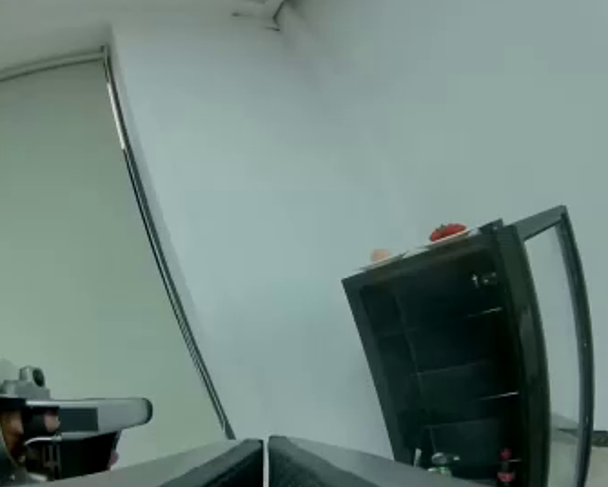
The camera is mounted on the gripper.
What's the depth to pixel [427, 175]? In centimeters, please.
approximately 123.0 cm
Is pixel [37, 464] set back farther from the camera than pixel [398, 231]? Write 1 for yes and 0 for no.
0
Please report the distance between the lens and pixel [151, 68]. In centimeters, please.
approximately 106.2 cm
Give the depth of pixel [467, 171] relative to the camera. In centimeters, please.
approximately 109.8 cm
